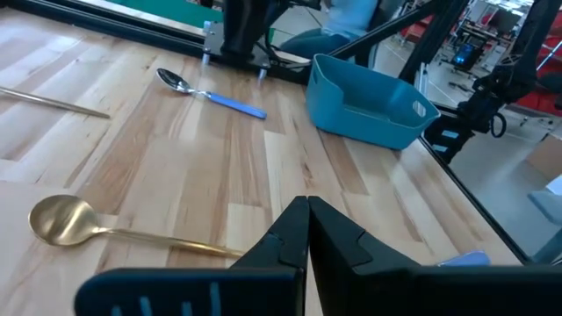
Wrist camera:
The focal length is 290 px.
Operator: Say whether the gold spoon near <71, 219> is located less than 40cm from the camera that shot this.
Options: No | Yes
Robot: Yes
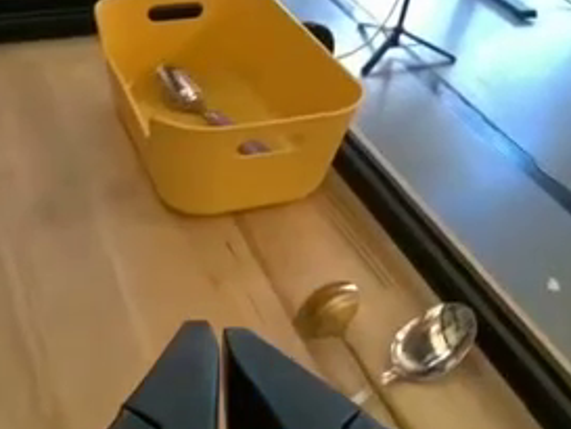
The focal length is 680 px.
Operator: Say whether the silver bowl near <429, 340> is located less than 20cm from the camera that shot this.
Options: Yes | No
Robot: No
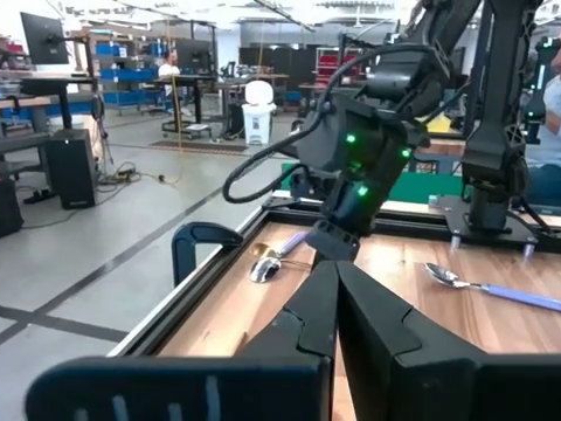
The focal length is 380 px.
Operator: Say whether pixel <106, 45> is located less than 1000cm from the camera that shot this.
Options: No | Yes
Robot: Yes
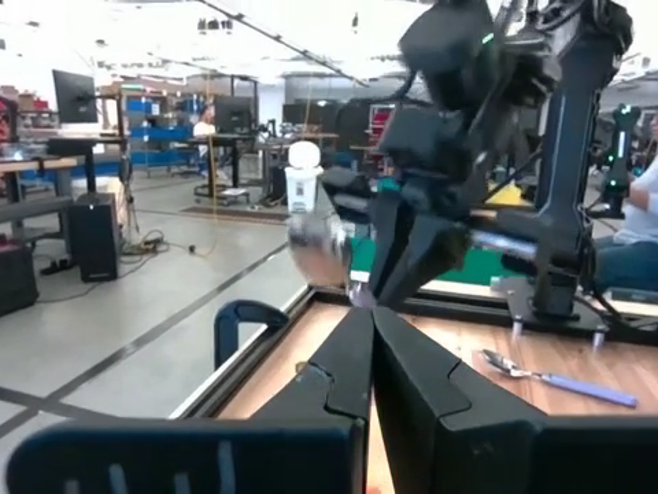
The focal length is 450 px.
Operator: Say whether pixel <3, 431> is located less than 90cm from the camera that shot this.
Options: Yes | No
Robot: No
